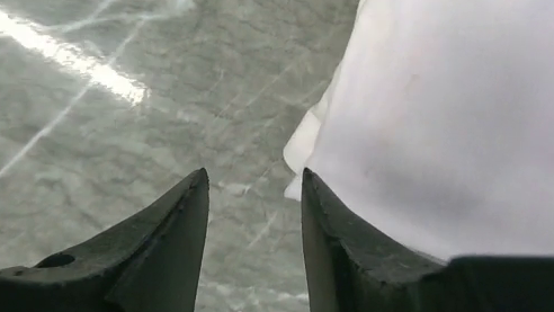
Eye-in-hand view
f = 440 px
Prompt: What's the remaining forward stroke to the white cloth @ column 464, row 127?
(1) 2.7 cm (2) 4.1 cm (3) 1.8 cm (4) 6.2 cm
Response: (2)

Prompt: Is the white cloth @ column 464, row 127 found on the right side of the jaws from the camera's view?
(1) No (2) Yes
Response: (2)

